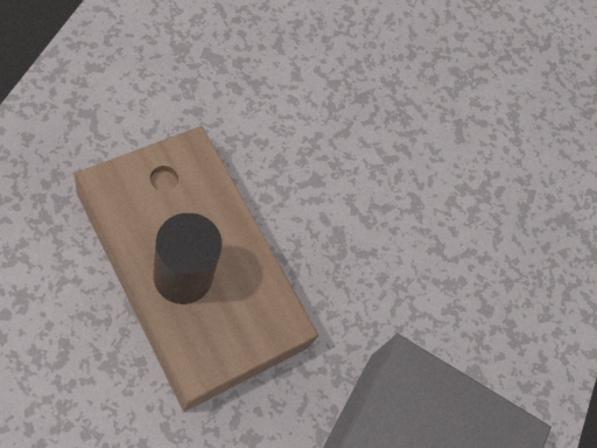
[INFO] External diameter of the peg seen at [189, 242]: 2 cm
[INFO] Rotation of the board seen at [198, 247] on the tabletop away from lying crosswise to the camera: 61 degrees
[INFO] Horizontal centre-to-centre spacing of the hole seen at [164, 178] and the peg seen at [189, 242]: 4 cm
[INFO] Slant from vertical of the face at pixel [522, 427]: 90 degrees
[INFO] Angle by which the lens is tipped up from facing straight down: 26 degrees
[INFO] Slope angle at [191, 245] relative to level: 0 degrees
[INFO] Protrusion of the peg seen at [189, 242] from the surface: 3 cm
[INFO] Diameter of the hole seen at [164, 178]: 1 cm
